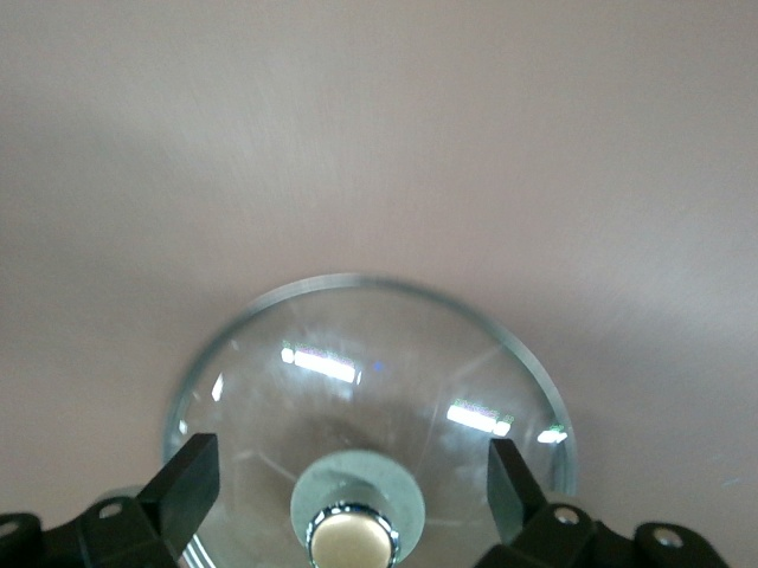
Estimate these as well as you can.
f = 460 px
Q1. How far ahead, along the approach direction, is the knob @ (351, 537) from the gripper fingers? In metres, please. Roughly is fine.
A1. Something like 0.05 metres.

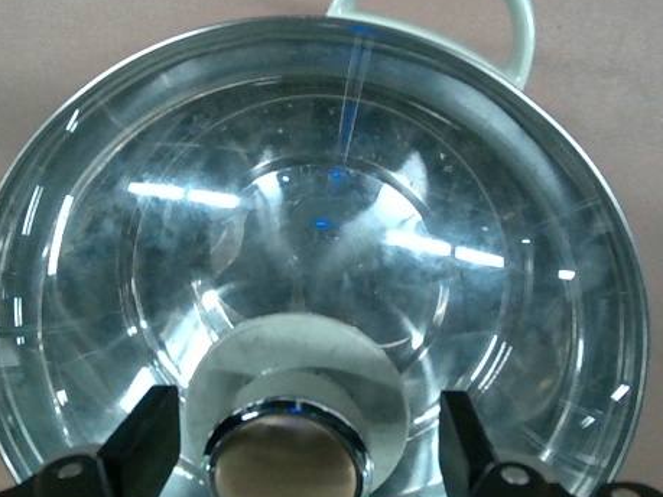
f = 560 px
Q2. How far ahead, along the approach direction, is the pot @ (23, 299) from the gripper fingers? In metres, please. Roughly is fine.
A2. Something like 0.04 metres.

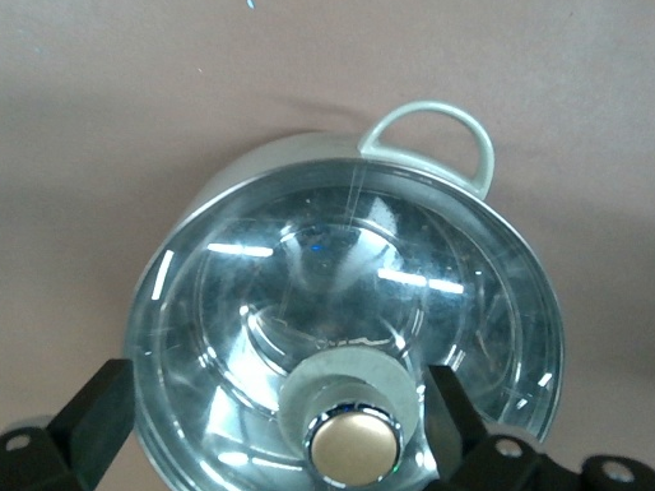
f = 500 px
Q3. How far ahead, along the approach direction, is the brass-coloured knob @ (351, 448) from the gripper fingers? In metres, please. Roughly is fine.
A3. Something like 0.04 metres.

